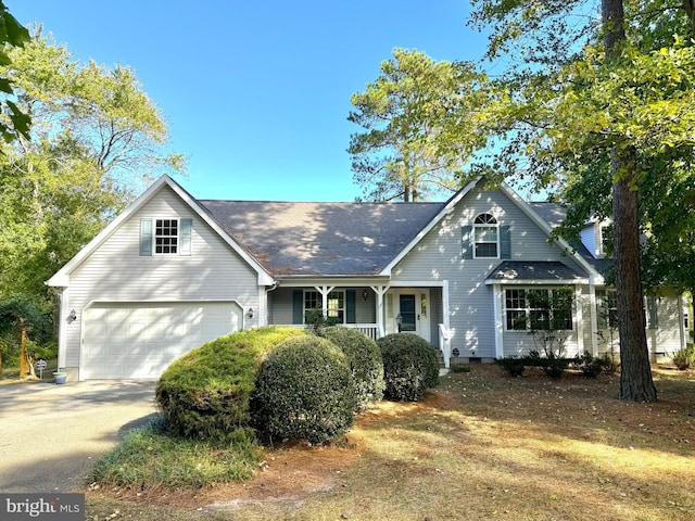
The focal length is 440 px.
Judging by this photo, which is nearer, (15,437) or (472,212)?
(15,437)

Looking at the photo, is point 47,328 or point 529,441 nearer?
point 529,441

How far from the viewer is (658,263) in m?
12.6

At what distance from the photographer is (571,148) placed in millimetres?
7016

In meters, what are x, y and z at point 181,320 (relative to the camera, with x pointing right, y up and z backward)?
(-4.89, -1.78, -12.95)

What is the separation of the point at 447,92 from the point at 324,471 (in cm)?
664

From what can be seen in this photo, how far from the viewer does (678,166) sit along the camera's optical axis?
8.97 meters

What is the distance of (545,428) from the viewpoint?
695cm

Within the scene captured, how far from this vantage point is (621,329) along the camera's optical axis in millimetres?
9125

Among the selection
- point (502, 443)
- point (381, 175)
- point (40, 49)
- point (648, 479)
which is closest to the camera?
point (648, 479)

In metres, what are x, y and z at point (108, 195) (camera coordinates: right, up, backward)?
(-14.15, 3.82, -25.92)

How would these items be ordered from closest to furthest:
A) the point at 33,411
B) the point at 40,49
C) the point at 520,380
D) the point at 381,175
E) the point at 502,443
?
the point at 502,443
the point at 33,411
the point at 520,380
the point at 40,49
the point at 381,175

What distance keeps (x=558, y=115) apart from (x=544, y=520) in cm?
534

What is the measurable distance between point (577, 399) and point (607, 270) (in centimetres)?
706

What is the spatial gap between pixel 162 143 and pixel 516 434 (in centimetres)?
2897

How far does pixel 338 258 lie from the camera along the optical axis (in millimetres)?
15086

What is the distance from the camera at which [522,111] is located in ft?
22.0

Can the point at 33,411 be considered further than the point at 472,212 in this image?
No

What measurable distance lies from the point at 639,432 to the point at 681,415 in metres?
1.82

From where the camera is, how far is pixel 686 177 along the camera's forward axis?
991cm

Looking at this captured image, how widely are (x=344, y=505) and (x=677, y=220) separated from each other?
950 cm

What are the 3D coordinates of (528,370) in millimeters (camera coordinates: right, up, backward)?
(5327, -3247, -12922)

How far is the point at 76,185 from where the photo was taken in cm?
2392
